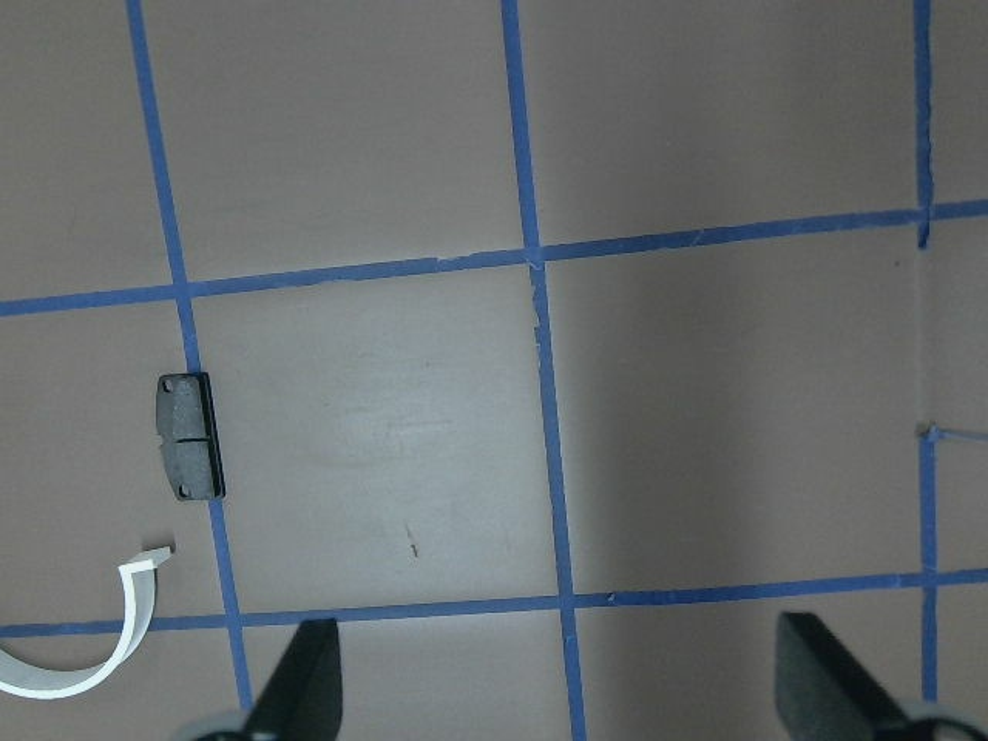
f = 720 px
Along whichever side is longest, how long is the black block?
around 3.5 inches
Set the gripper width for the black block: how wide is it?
around 1.5 inches
